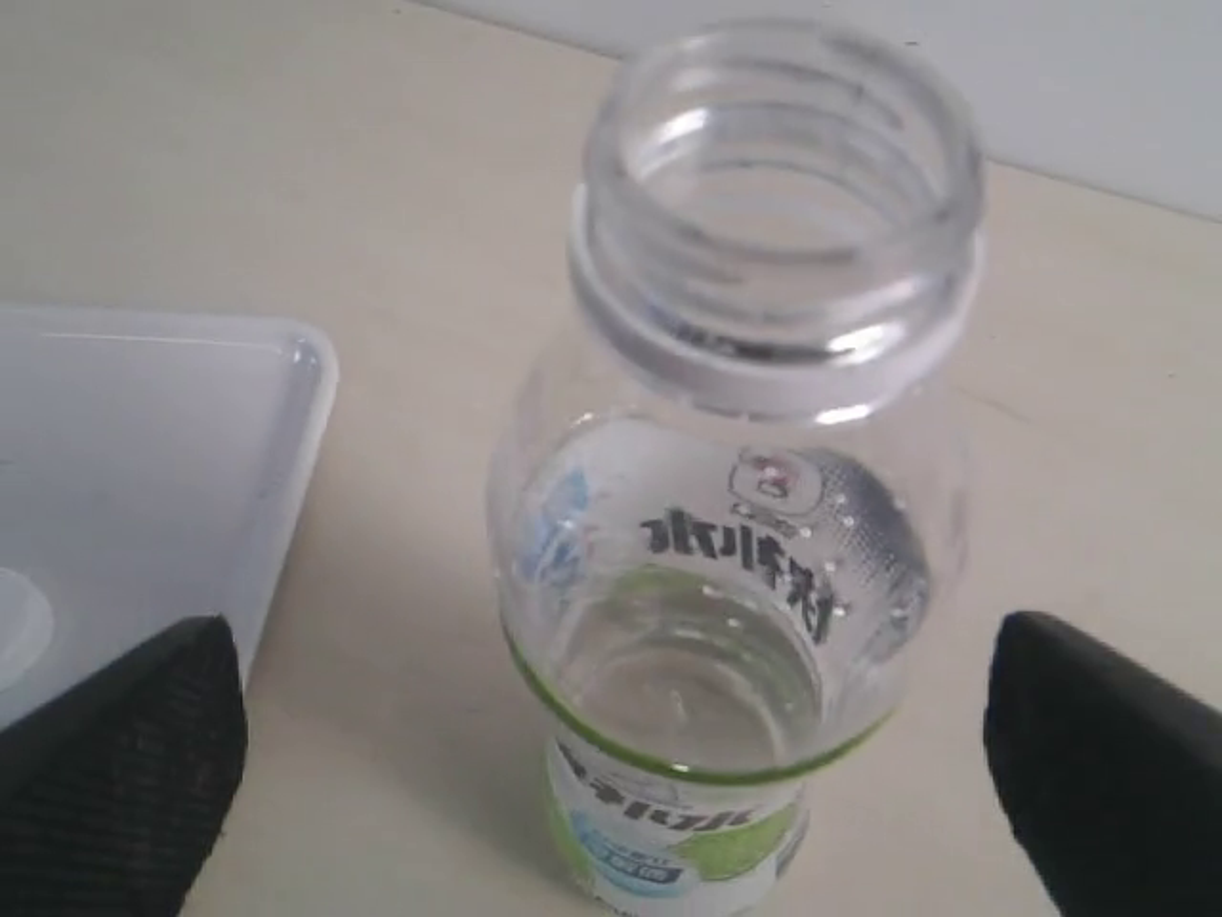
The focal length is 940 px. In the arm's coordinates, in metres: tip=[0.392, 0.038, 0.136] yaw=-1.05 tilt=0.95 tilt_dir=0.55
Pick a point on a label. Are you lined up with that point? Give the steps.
Label: pixel (655, 845)
Spot straight below the gripper: (622, 784)
Error right in the picture: about 0.007 m
Error up in the picture: about -0.003 m
Picture right, in the arm's axes = (cos(yaw), sin(yaw)) = (cos(-1.05), sin(-1.05)) = (0.498, -0.867)
Picture up, in the arm's axes = (-sin(yaw), cos(yaw)) = (0.867, 0.498)
Move = error right * picture right + error up * picture up = 0.007 * (0.498, -0.867) + (-0.003) * (0.867, 0.498) = (0.001, -0.008) m
Target = tip + move = (0.392, 0.038) + (0.001, -0.008) = (0.393, 0.030) m
Distance to move = sqrt(0.001^2 + (-0.008)^2) = 0.008 m
Lined up (within 0.02 m)? 0.008 < 0.02, so yes
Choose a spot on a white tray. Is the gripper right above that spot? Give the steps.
White tray: pixel (159, 434)
Spot straight below the gripper: (622, 784)
Error right in the picture: about -0.172 m
Error up in the picture: about 0.155 m
Picture right, in the arm's axes = (cos(yaw), sin(yaw)) = (cos(-1.05), sin(-1.05)) = (0.498, -0.867)
Picture up, in the arm's axes = (-sin(yaw), cos(yaw)) = (0.867, 0.498)
Move = error right * picture right + error up * picture up = -0.172 * (0.498, -0.867) + 0.155 * (0.867, 0.498) = (0.049, 0.226) m
Target = tip + move = (0.392, 0.038) + (0.049, 0.226) = (0.441, 0.264) m
Distance to move = sqrt(0.049^2 + 0.226^2) = 0.231 m
Lined up (within 0.02 m)? 0.231 >= 0.02, so no
